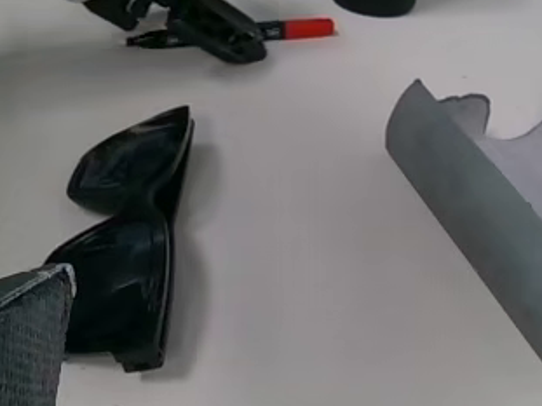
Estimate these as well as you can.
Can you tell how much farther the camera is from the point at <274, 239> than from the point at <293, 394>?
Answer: 62 mm
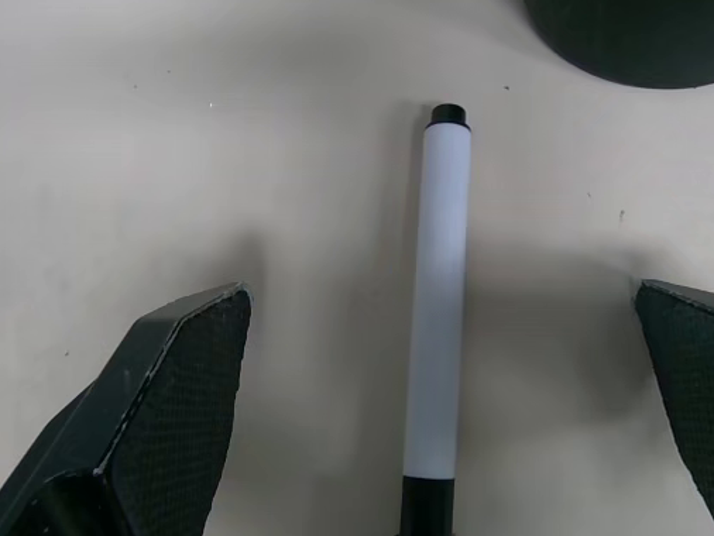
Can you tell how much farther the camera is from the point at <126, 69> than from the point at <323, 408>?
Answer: 31 mm
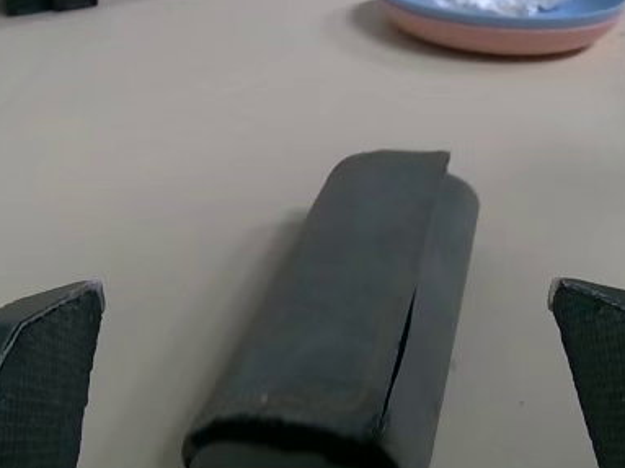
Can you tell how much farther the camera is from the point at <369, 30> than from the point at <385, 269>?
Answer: 332 mm
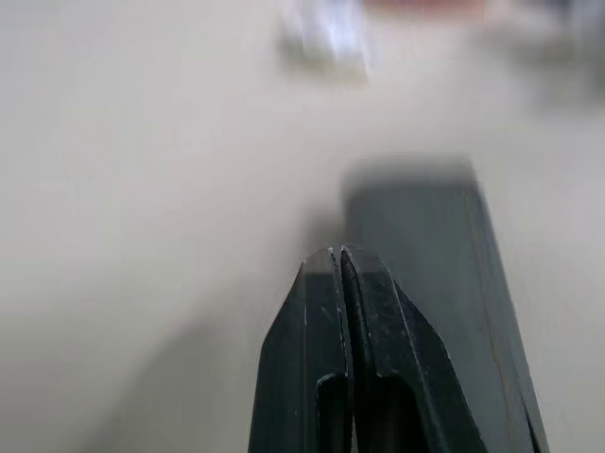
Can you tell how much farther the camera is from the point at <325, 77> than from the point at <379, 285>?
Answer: 166 mm
